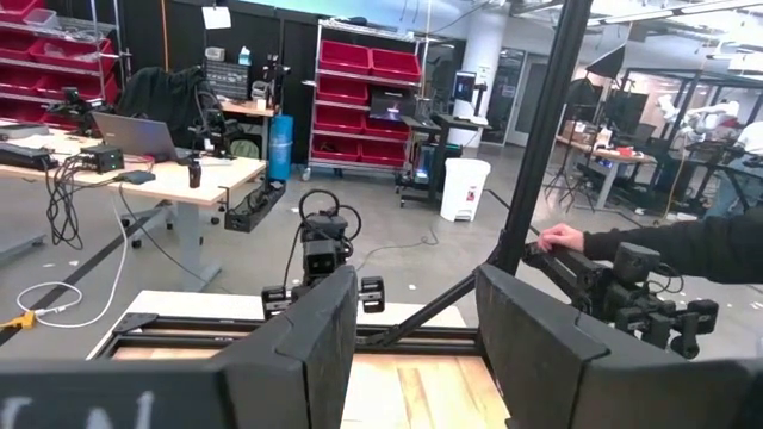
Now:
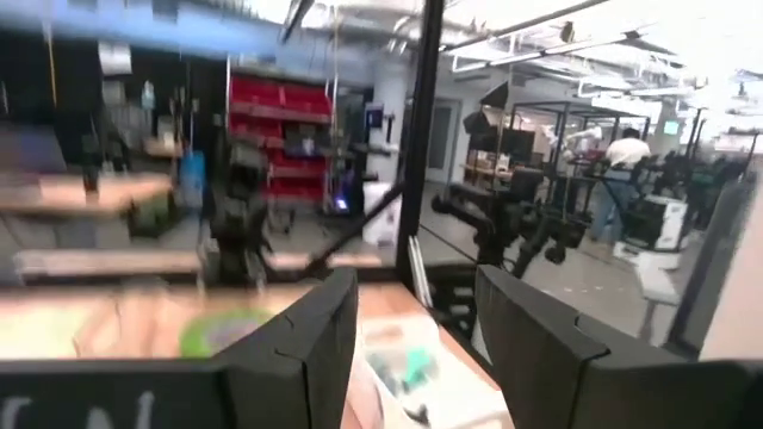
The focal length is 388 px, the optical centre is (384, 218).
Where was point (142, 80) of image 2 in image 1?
[240, 45]
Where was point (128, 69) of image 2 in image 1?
[227, 24]
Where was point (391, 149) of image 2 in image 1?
[479, 124]
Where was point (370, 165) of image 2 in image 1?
[453, 134]
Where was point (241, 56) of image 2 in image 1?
[333, 10]
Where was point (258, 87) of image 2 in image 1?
[346, 49]
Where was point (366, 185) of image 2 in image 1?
[449, 160]
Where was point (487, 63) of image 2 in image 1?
[601, 20]
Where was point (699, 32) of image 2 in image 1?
out of view
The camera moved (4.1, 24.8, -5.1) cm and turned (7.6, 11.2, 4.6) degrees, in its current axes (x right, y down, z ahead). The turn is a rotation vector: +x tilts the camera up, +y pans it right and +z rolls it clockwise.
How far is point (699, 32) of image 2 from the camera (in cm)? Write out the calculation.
Match in image 1: out of view, so can't triangulate
Depth ≈ 403.6 cm
